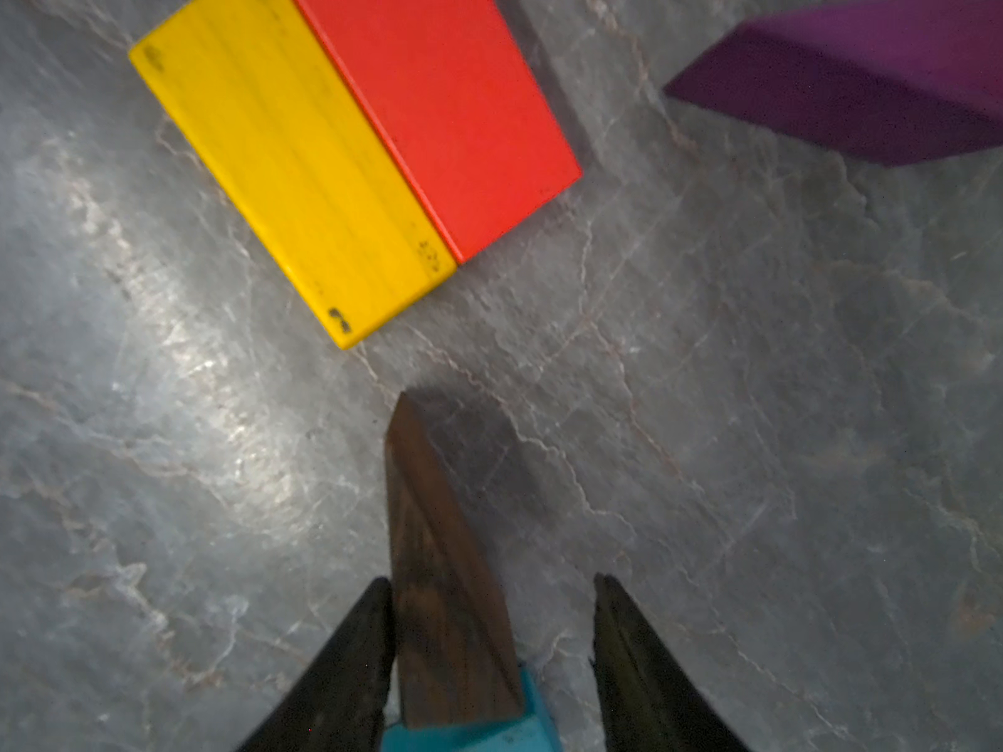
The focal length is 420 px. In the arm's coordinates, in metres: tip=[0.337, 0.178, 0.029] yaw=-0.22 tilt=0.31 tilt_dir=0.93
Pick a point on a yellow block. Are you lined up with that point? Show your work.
Yellow block: at (289, 161)
Spot straight below the gripper: (480, 559)
Error right in the image ≈ -0.038 m
Error up in the image ≈ 0.087 m
Image right, in the arm's axes = (cos(yaw), sin(yaw)) = (cos(-0.22), sin(-0.22)) = (0.976, -0.218)
Image up, in the arm's axes = (-sin(yaw), cos(yaw)) = (0.218, 0.976)
Move = error right × image right + error up × image up = -0.038 × (0.976, -0.218) + 0.087 × (0.218, 0.976) = (-0.018, 0.093) m
New position = tip + move = (0.337, 0.178) + (-0.018, 0.093) = (0.319, 0.271) m
Length of the move = √((-0.018)² + 0.093²) = 0.095 m
Lined up (within 0.02 m)? 0.095 ≥ 0.02, so no
